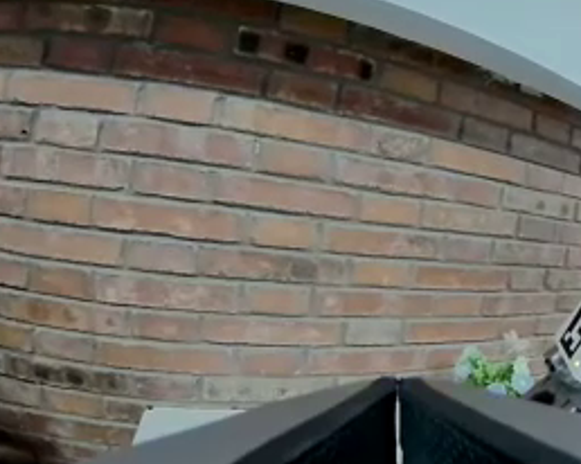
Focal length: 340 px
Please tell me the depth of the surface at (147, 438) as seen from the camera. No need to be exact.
About 20 inches.
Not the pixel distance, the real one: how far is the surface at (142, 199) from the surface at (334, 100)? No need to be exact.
About 14 inches.
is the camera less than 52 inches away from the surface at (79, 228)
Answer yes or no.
Yes.
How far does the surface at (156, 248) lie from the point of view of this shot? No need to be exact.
About 22 inches.
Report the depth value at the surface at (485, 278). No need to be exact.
About 25 inches.
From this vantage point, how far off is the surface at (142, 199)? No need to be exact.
About 21 inches.
